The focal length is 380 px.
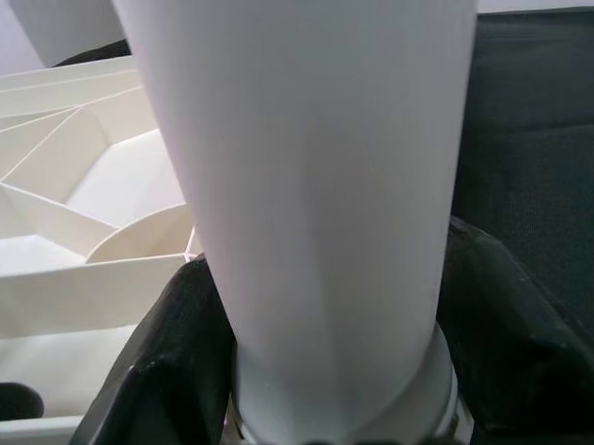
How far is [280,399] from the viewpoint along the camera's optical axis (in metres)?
0.062

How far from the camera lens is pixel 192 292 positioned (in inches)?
2.58

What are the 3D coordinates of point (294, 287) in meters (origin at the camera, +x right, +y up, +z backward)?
(0.000, -0.009, -0.053)

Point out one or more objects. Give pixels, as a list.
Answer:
- leg [316,185]

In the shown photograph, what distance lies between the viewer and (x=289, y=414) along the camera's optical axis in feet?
0.207

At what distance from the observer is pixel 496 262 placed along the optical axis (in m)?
0.063

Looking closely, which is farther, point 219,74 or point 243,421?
point 243,421

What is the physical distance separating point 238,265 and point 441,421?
0.042 meters

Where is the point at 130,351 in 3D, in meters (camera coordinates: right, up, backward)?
(-0.025, -0.019, -0.057)

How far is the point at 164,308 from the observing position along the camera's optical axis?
0.063 m

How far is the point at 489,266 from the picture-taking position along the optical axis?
0.062 meters

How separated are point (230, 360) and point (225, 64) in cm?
4.8

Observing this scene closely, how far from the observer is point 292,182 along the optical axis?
5.2 centimetres

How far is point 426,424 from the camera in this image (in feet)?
0.200
